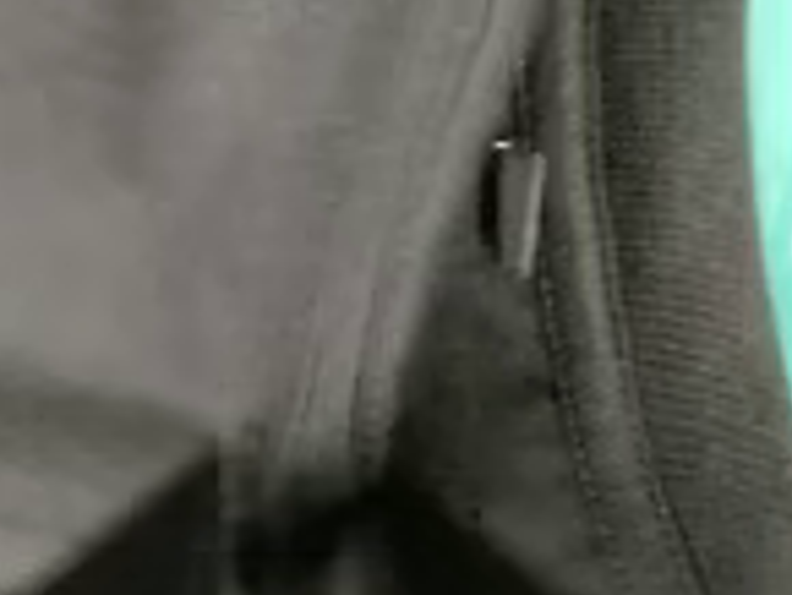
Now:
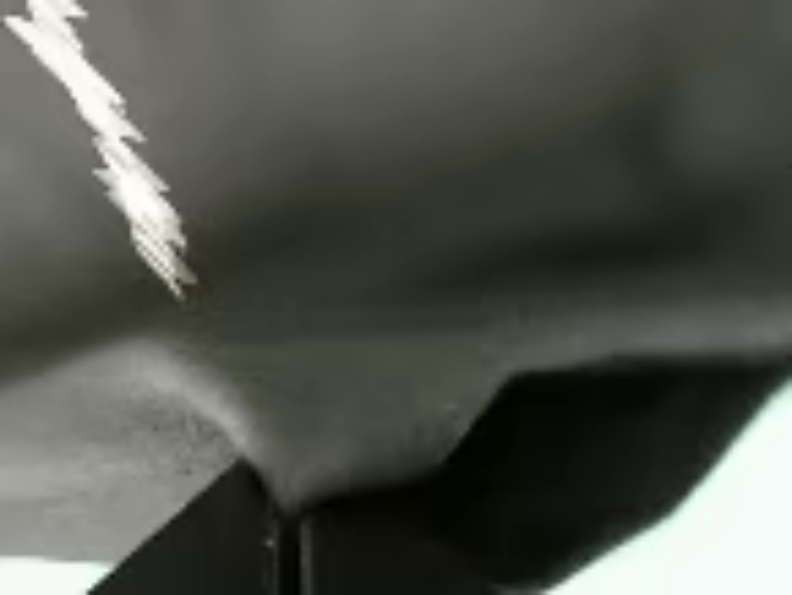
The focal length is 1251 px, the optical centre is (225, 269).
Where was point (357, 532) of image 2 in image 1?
on the gripper
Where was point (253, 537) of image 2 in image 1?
on the gripper
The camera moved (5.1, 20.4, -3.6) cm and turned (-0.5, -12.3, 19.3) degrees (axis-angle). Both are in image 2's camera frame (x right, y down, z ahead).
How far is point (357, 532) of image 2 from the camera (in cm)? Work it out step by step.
Match in image 1: it moves with the camera, so can't triangulate
Estimated depth ≈ 13.2 cm
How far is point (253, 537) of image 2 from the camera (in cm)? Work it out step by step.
Match in image 1: it moves with the camera, so can't triangulate
Estimated depth ≈ 13.3 cm
